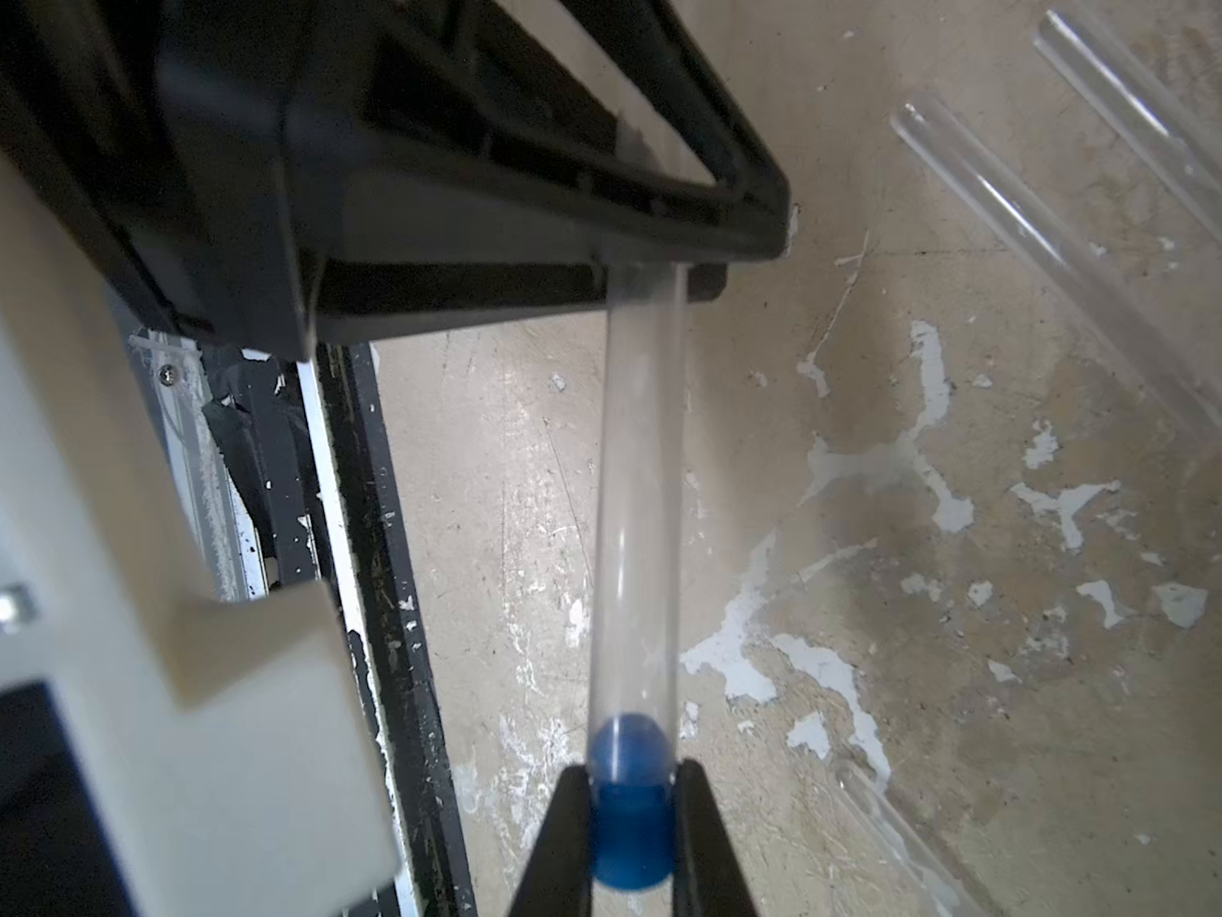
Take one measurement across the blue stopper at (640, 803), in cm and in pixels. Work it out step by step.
Actual span ≈ 1.3 cm
Opposite edges: (592, 803), (674, 803)
Apparent span = 674 − 592 = 82 px
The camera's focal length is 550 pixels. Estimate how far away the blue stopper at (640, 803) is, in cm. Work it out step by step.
Distance = focal length × actual span ÷ apparent span = 550 × 1.3 ÷ 82 = 8.7 cm
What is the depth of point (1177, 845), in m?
0.181
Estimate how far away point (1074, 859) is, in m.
0.187
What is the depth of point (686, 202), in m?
0.088
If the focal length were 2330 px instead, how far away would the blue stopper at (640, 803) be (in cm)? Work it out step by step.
Distance = focal length × actual span ÷ apparent span = 2330 × 1.3 ÷ 82 = 36.9 cm
